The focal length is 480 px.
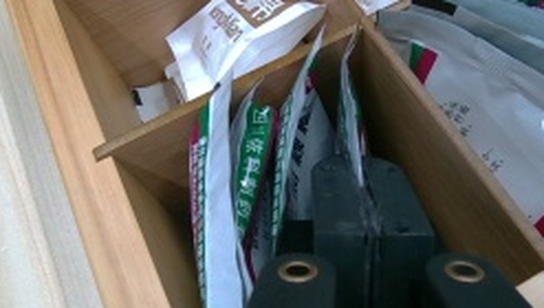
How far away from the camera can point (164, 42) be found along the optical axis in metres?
0.186

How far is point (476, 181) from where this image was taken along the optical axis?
3.82 inches

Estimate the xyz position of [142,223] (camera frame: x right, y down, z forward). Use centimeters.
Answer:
(-2.8, 1.5, 10.6)

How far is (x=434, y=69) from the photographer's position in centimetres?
11.9

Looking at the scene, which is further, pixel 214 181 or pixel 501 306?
pixel 214 181

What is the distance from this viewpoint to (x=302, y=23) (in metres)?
0.135

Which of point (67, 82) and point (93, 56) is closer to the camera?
point (67, 82)

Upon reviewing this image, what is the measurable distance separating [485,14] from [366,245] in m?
0.068

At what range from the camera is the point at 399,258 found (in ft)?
0.249

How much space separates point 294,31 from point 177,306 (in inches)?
3.15

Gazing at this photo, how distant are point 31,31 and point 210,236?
8.0 cm

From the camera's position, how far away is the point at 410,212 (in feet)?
0.267

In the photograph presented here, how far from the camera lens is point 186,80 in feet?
0.515

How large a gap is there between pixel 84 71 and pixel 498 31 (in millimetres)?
103

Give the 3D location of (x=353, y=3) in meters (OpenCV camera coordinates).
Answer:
(0.021, -0.038, 0.120)

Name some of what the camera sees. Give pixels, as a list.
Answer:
- thin silver sachet [349, 113]

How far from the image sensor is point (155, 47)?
18.6 centimetres
